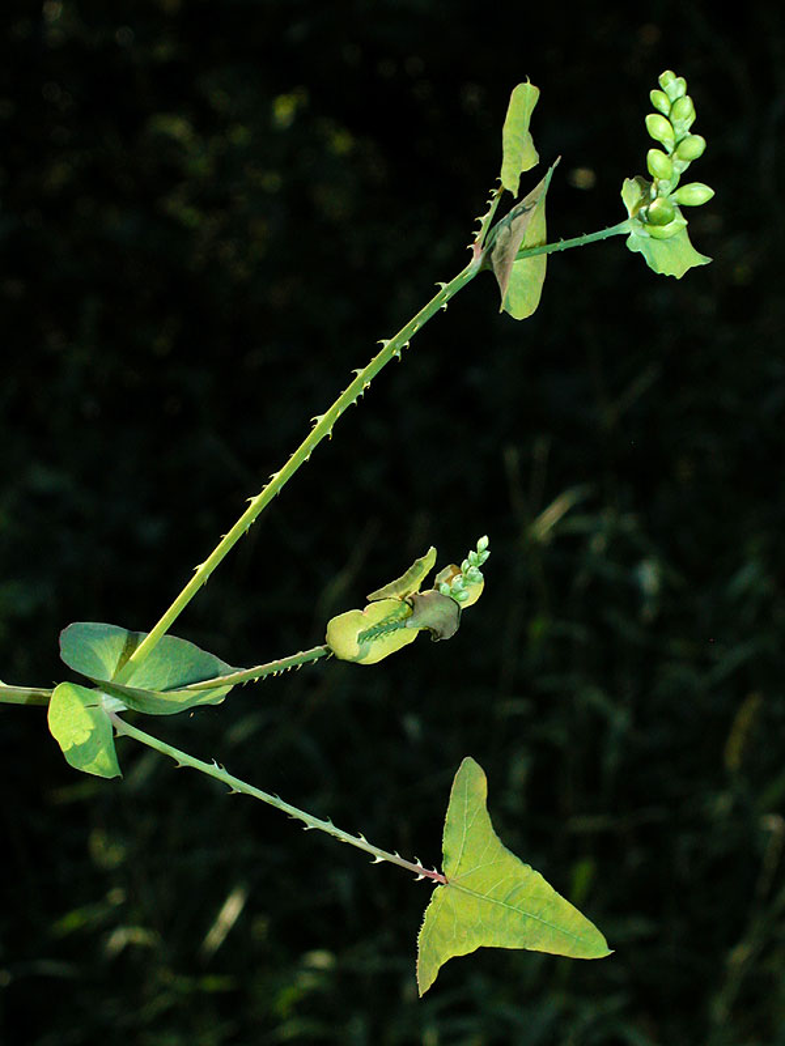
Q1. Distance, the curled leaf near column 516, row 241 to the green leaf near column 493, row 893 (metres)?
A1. Best guess: 0.110 m.

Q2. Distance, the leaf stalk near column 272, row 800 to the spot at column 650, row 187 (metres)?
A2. Best guess: 0.114 m.

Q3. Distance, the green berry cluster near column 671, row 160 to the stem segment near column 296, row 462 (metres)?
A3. Best guess: 0.080 m.

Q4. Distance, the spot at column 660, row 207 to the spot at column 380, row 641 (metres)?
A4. Best guess: 0.082 m.

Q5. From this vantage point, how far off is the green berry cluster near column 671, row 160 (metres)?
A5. Somewhere near 0.324 m.

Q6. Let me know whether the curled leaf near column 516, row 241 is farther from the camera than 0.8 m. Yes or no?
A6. No.

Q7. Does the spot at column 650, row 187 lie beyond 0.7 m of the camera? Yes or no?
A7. No.

